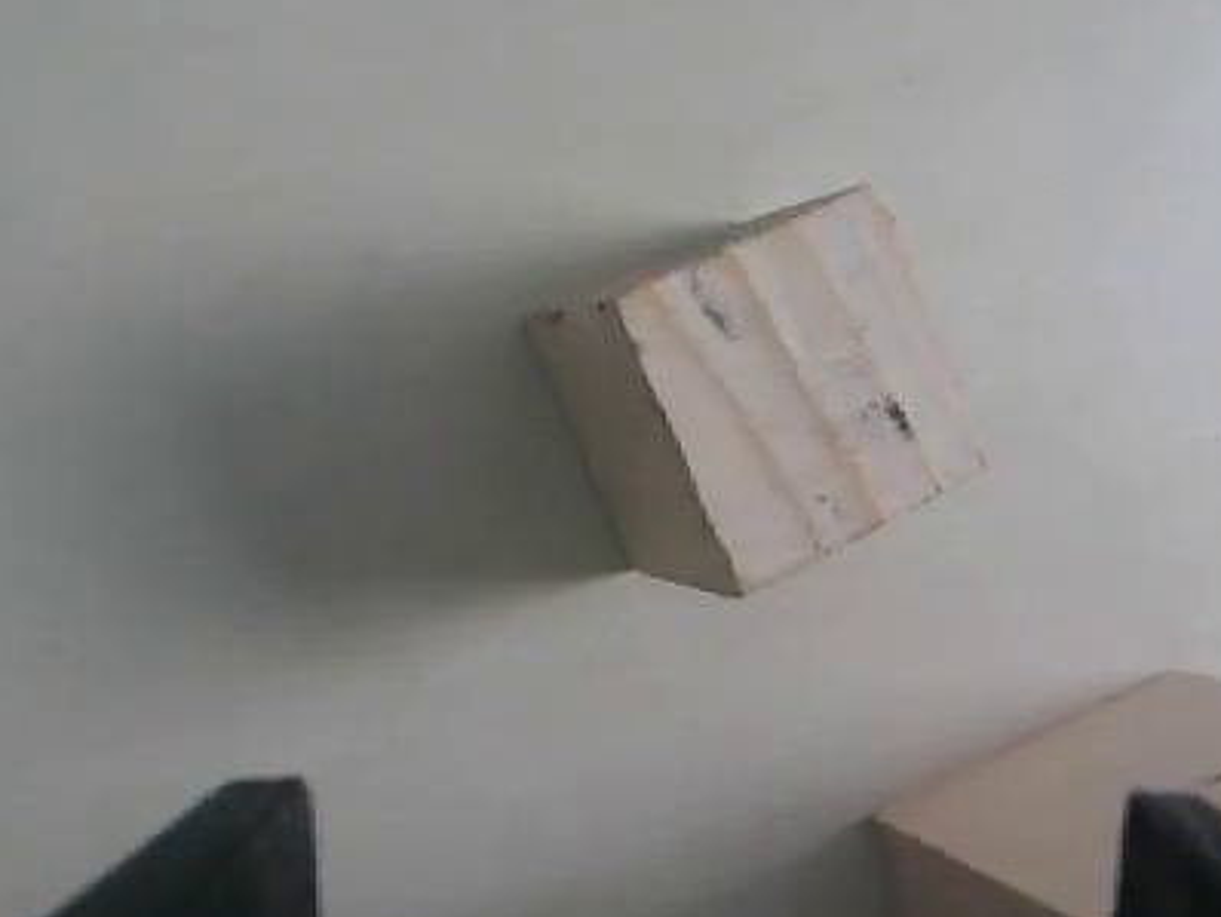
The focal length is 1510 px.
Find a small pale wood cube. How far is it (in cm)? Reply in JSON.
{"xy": [762, 397], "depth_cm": 22.9}
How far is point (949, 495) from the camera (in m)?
0.301
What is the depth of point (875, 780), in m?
0.296
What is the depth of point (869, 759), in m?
0.295
